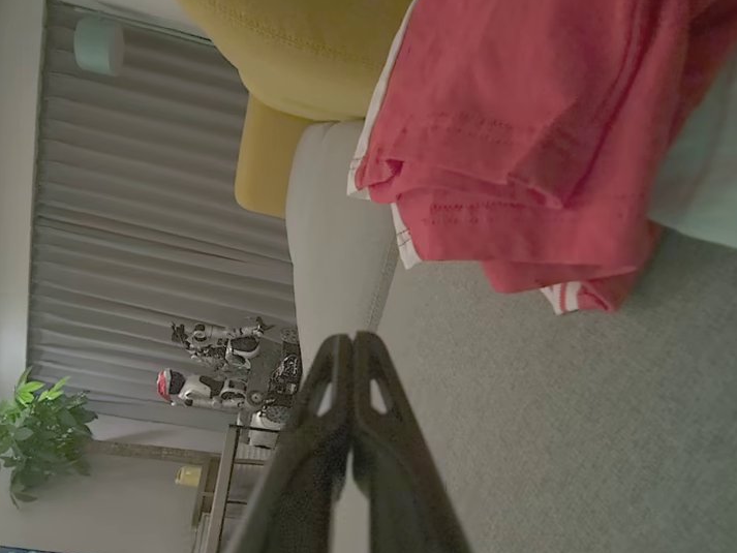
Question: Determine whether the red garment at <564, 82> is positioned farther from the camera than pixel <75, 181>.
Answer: No.

